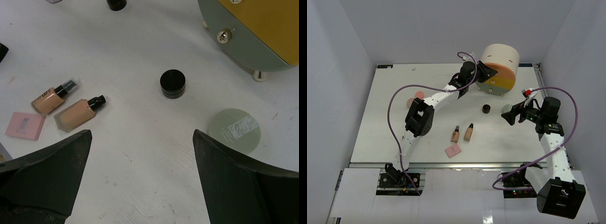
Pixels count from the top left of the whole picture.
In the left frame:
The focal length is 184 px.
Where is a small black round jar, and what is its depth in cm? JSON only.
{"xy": [172, 84], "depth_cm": 32.2}
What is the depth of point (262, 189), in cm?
6.0
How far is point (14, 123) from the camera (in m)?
0.38
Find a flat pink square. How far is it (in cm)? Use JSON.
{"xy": [26, 125], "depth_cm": 37.3}
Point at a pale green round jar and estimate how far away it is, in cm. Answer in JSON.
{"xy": [235, 130], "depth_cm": 28.1}
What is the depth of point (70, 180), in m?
0.11
